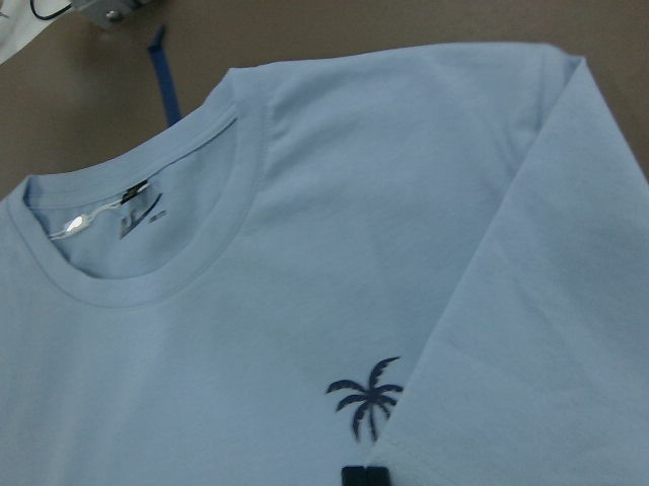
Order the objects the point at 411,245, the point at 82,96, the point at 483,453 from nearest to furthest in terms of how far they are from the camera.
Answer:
the point at 483,453 < the point at 411,245 < the point at 82,96

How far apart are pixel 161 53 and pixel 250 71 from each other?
7.0 cm

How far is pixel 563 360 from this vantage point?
194mm

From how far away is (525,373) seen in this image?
196 millimetres

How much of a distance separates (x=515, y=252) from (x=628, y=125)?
7.3cm

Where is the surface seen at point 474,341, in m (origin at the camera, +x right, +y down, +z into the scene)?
(0.064, 0.044, 0.204)

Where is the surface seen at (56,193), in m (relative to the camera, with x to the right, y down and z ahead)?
(-0.178, -0.032, 0.309)

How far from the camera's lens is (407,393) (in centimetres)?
20.4

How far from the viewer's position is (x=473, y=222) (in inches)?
8.56

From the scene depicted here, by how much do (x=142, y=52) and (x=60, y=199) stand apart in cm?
11.1

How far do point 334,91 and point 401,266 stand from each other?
10.2 centimetres

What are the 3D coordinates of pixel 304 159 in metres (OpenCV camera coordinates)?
(-0.011, -0.044, 0.252)

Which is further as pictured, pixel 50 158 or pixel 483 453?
pixel 50 158

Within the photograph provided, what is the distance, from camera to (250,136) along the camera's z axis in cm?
26.6

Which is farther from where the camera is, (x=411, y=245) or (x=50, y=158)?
(x=50, y=158)

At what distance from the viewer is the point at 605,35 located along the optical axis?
0.695 feet

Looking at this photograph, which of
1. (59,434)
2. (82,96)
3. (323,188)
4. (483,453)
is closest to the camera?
(483,453)

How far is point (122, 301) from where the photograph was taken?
0.276 meters

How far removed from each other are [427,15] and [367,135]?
0.070 m

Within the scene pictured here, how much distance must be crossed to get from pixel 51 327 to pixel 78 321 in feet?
0.072

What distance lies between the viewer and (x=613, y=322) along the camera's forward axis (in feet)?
0.627

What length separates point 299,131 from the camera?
0.840ft

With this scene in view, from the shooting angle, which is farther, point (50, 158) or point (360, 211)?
point (50, 158)
